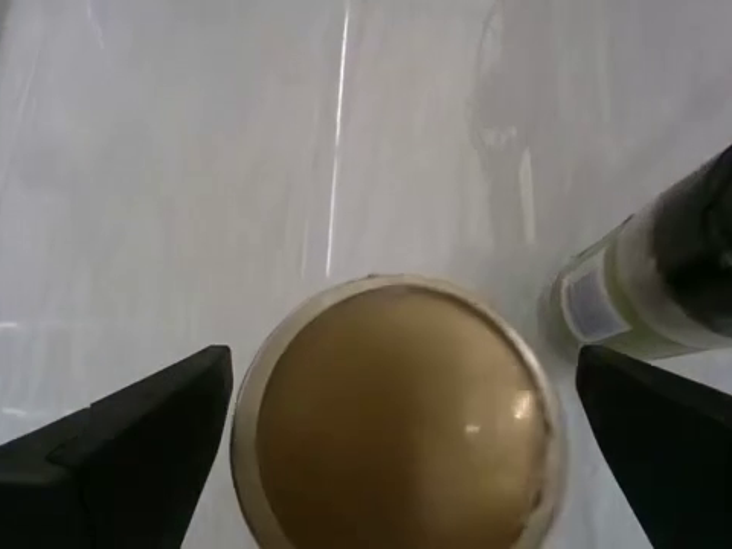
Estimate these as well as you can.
1. how far should the hand go to the side and up or down to be in front of the black-lidded jar near <715, 273>
It needs 6.6 centimetres to the right and 2.0 centimetres up.
2. What is the current distance between the fingertips and the tan-lidded jar near <397, 450>?
The tan-lidded jar near <397, 450> is 2.8 centimetres away.
3. Tell me how far into the scene the black-lidded jar near <715, 273> sits, measured from the camera.
About 10.5 centimetres.
